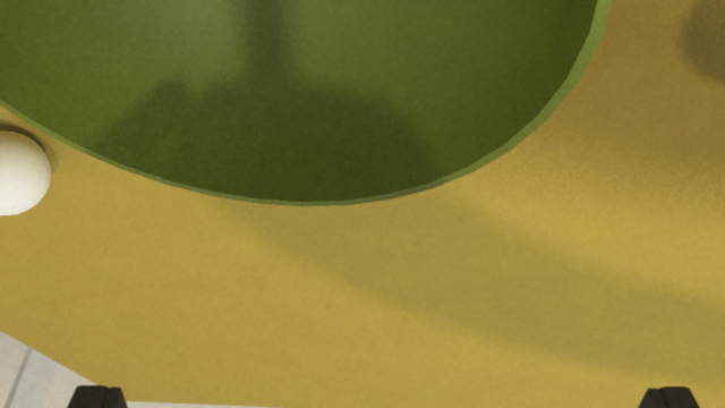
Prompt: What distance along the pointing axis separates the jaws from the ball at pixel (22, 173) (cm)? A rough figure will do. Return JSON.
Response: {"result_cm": 18}

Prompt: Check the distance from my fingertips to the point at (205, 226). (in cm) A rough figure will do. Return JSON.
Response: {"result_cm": 28}

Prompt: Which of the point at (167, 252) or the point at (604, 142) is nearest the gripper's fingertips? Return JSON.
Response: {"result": "point at (604, 142)"}

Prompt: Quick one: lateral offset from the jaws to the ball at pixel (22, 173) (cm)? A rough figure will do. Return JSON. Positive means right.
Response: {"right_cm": -16}

